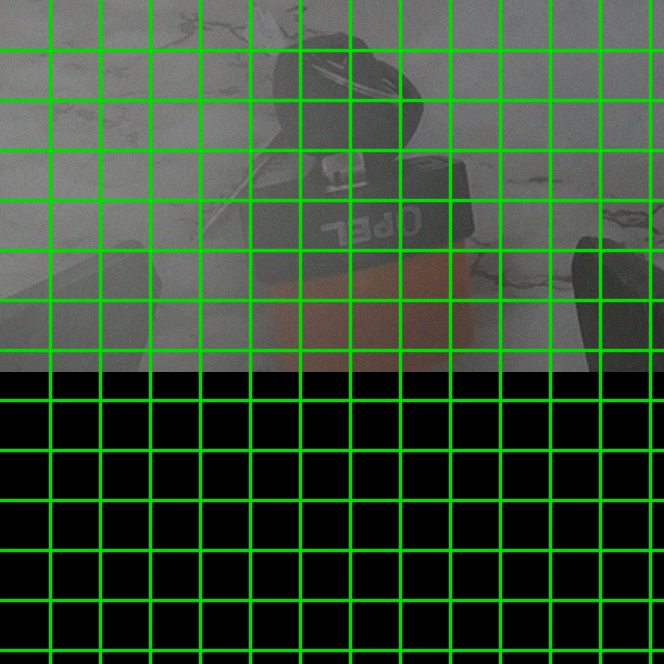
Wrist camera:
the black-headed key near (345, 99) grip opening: 0.022 m
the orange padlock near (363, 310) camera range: 0.140 m
